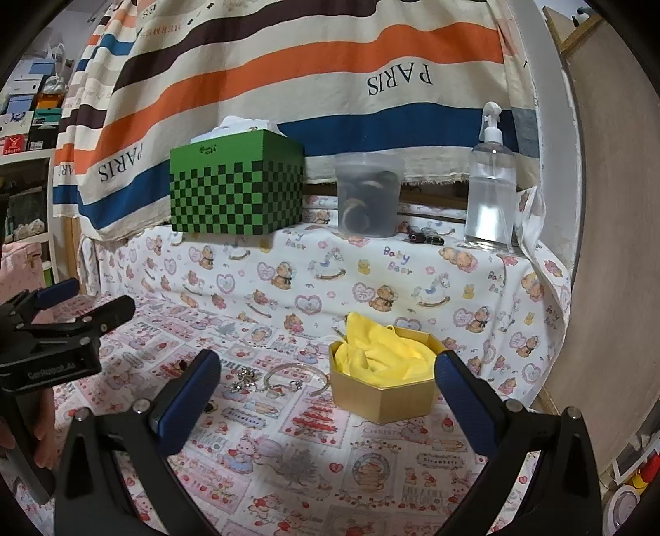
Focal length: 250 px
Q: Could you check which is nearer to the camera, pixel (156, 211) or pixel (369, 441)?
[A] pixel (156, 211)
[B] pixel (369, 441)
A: B
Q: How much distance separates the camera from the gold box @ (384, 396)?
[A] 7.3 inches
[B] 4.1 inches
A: A
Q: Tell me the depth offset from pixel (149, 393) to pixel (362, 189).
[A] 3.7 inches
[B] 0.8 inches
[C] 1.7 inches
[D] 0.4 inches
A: A
